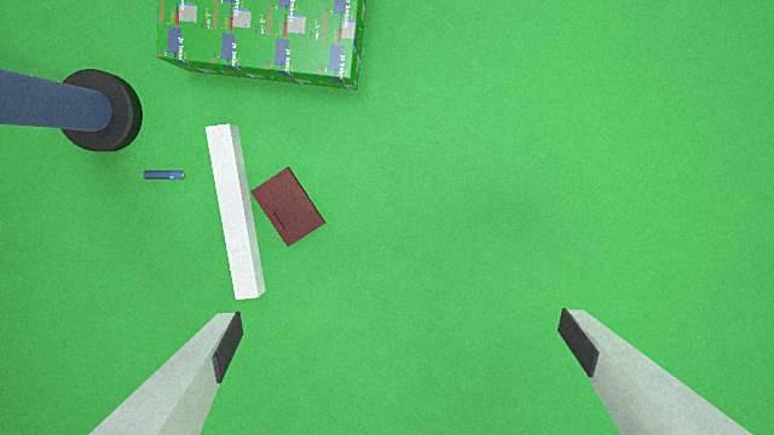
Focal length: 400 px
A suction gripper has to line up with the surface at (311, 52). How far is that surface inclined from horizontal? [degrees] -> 0
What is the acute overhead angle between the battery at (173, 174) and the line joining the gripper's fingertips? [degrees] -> 0
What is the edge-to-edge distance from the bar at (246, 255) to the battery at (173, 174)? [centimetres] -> 4.4
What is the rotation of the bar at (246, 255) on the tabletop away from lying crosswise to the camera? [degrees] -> 83
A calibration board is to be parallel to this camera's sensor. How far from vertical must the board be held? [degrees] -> 82
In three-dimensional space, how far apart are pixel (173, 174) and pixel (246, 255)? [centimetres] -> 12.6
